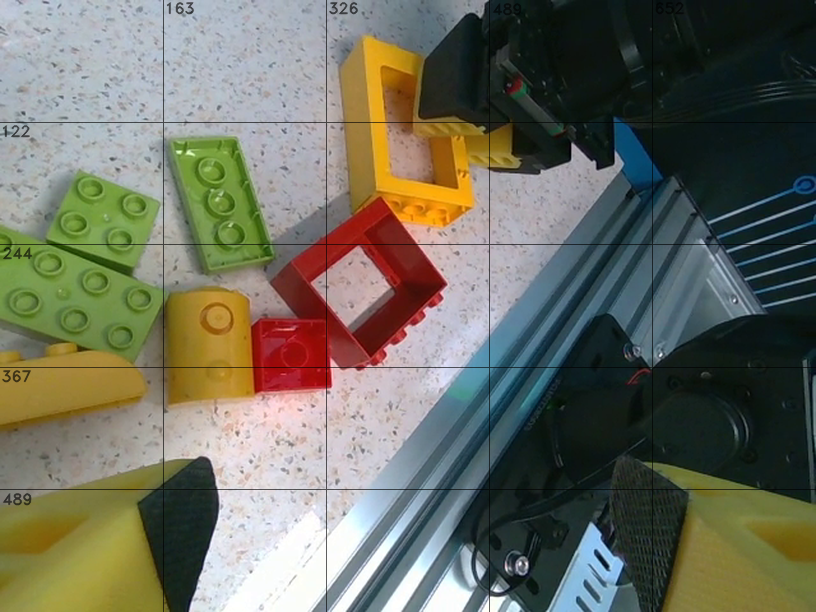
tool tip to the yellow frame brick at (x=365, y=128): 22.1 centimeters
